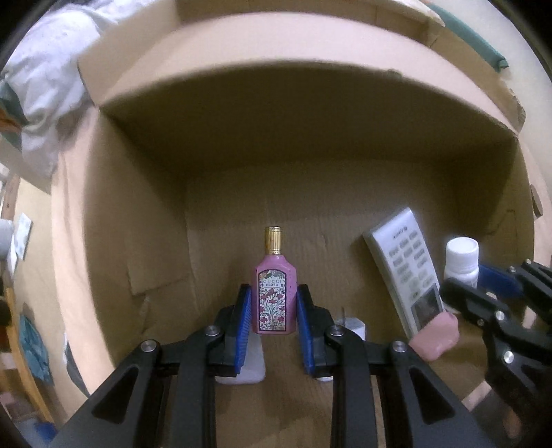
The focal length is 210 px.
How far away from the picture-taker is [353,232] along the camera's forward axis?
0.163 meters

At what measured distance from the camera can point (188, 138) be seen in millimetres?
99

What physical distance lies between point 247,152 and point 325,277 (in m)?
0.109

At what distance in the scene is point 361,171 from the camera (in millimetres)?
165

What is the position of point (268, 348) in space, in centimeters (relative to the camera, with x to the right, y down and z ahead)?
(-0.4, 9.1, 15.3)

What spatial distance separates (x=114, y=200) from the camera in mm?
71

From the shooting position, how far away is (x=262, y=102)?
0.261 feet

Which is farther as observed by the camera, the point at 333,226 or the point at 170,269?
the point at 333,226

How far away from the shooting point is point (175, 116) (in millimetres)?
77

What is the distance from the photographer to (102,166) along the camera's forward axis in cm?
6.1

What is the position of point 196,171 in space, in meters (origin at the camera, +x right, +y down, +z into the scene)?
(-0.059, -0.049, 0.151)

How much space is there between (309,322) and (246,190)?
0.363ft

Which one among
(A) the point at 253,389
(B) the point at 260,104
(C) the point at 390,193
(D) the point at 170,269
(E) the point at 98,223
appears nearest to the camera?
(E) the point at 98,223

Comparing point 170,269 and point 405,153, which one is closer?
point 170,269

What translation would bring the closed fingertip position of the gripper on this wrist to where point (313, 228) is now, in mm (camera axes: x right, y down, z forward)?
(30, -40, 32)

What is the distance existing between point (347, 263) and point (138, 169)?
6.22 inches

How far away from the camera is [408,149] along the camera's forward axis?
0.449 feet

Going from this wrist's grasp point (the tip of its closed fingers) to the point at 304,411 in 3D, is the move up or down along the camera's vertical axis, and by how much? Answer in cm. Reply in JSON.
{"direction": "down", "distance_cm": 12.2}

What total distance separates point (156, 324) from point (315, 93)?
135 millimetres

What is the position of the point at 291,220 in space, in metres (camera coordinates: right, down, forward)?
(0.013, -0.011, 0.162)

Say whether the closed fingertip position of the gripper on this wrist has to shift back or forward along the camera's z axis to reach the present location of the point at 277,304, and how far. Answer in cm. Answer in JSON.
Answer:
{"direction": "back", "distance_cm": 2.1}

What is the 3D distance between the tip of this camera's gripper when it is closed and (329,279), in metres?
0.053

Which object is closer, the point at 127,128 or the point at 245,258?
the point at 127,128

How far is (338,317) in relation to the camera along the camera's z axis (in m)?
0.157

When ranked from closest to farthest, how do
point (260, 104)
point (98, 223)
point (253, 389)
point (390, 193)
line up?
point (98, 223) < point (260, 104) < point (253, 389) < point (390, 193)

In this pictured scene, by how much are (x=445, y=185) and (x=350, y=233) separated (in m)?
0.133

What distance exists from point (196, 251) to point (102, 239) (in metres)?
0.096
